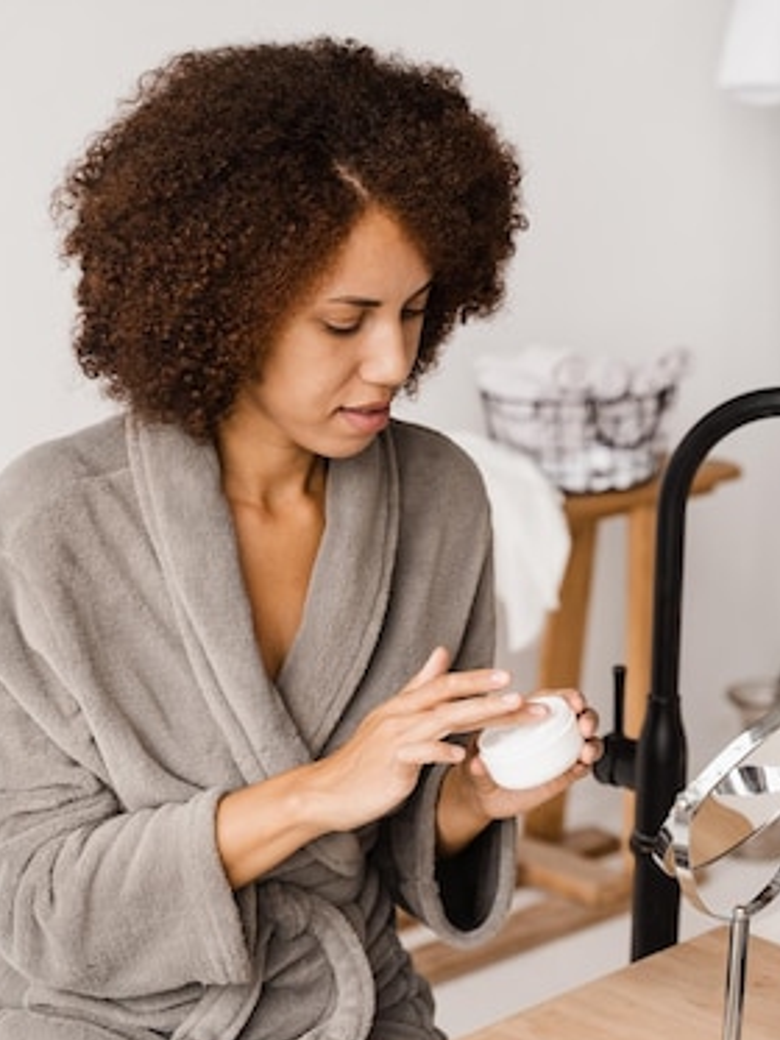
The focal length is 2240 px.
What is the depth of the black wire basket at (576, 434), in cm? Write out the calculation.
Edges: (480, 404), (671, 403)
Real span ≈ 25.2 cm
Span in the image = √((671 - 480)² + (404 - 403)²) = 191 px
Distance from the camera = focal length · real span / span in the image = 2240 · 25.2 / 191 = 295.5 cm
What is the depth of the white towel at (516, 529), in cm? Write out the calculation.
Edges: (462, 430), (519, 653)
Real span ≈ 29.6 cm
Span in the image = √((519 - 462)² + (653 - 430)²) = 230 px
Distance from the camera = focal length · real span / span in the image = 2240 · 29.6 / 230 = 288.3 cm
